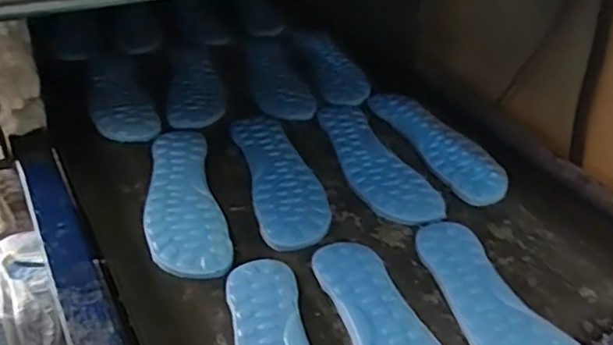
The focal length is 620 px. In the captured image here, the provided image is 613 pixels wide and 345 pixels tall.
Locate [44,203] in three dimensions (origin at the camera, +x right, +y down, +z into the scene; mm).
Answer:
(-273, 32, 649)

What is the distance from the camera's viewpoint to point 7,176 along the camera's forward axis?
1715 mm

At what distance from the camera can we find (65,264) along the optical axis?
592 mm

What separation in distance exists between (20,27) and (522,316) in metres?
0.556

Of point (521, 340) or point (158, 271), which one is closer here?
point (521, 340)

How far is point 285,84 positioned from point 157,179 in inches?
10.95

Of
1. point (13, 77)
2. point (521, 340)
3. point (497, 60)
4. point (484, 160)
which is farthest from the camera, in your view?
point (497, 60)

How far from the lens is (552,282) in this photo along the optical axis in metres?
0.603

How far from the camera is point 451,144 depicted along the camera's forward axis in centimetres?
77.6

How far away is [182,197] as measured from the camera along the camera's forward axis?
2.199ft

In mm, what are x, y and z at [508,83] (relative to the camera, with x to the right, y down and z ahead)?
(268, -117, 825)

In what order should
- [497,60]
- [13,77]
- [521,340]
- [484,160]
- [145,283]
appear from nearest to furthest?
[521,340]
[145,283]
[13,77]
[484,160]
[497,60]

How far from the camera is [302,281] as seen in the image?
1.926ft

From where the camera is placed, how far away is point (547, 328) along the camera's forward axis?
0.537 meters

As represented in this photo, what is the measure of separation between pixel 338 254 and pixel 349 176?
5.46 inches

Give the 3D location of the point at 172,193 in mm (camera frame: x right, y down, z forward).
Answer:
(-146, 23, 680)

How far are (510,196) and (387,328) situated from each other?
10.25 inches

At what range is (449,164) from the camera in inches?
29.46

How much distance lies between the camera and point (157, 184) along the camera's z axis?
2.277 ft

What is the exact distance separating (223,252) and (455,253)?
0.751ft

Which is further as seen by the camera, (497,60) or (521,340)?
(497,60)

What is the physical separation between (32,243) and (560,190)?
833mm

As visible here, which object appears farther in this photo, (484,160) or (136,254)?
(484,160)
